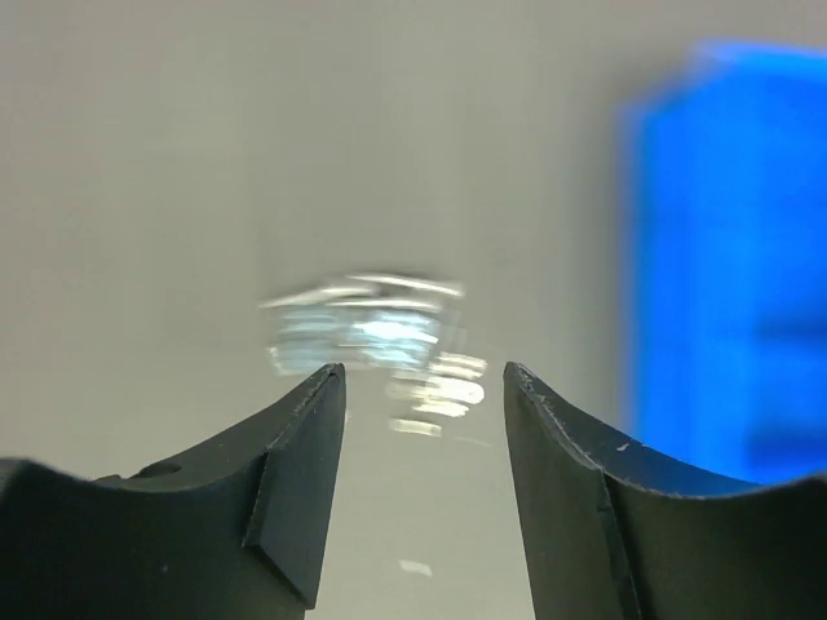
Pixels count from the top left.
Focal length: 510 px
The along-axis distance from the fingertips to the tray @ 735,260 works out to 12 centimeters.
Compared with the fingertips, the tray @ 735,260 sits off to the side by 17 centimeters to the right.
